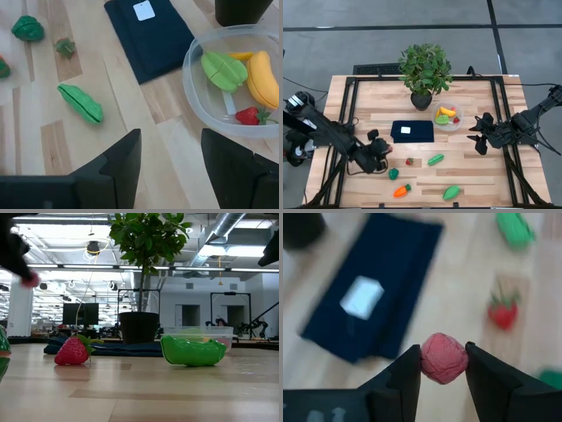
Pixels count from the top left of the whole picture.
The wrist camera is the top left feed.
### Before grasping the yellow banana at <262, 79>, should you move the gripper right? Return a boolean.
True

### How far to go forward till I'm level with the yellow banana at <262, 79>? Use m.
0.175 metres.

